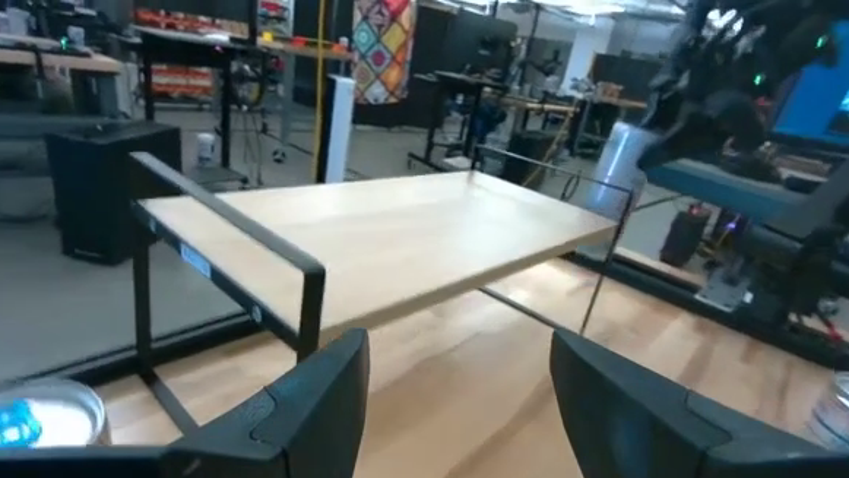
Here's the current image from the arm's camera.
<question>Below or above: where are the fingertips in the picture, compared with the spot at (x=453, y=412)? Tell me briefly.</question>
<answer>The fingertips appear above the spot at (x=453, y=412) in the picture.</answer>
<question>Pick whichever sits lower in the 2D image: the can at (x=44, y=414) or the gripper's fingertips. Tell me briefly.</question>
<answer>The can at (x=44, y=414) is lower in the 2D image.</answer>
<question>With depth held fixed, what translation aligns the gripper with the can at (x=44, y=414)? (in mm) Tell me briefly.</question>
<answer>Move 144 millimetres to the left and 51 millimetres down.</answer>
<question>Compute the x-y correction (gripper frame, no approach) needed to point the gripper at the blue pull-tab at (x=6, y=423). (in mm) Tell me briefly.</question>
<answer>Shift 152 millimetres to the left and 50 millimetres down.</answer>
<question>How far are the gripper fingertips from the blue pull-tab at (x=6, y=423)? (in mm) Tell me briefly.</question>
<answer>Around 164 millimetres to the blue pull-tab at (x=6, y=423).</answer>
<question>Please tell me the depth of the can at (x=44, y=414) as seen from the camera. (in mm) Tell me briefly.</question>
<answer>That's 168 millimetres.</answer>
